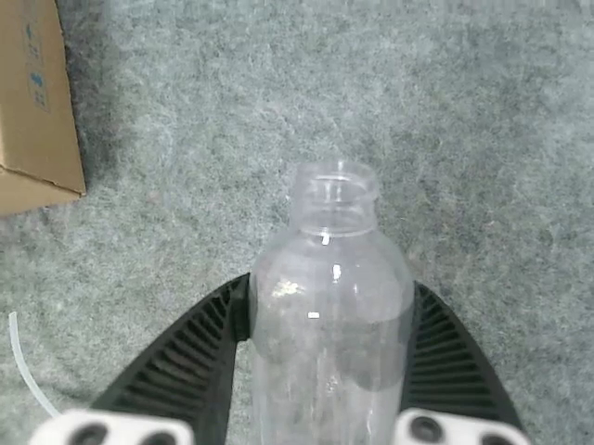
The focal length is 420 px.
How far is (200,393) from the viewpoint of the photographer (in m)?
0.087

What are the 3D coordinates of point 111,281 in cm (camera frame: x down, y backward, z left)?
(2.9, -20.7, 9.6)

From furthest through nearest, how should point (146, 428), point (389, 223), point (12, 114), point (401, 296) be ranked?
point (389, 223) > point (12, 114) > point (401, 296) > point (146, 428)

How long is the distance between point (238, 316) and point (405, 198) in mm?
116

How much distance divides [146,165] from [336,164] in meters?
0.097

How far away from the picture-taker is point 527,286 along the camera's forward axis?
0.654 feet

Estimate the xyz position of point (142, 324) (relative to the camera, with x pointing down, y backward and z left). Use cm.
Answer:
(4.9, -20.3, 7.9)

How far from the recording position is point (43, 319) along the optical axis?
0.205 metres

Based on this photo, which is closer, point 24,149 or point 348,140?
point 24,149

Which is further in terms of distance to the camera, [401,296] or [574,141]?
[574,141]

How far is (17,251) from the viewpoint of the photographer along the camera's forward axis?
21.1cm

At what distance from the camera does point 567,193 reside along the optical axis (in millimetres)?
204

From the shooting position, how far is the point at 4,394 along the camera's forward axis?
0.199m

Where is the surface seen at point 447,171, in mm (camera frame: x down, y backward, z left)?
(-26, -207, -70)

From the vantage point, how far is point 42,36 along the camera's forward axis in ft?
0.664

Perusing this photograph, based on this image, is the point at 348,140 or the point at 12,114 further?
the point at 348,140

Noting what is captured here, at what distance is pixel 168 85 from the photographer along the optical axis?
0.220 meters

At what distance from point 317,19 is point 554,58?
0.122 metres

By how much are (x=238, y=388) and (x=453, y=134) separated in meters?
0.159

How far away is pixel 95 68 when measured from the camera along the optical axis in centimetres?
22.4

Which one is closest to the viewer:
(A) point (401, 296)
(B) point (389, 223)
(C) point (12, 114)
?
(A) point (401, 296)

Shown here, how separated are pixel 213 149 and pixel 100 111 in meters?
0.064
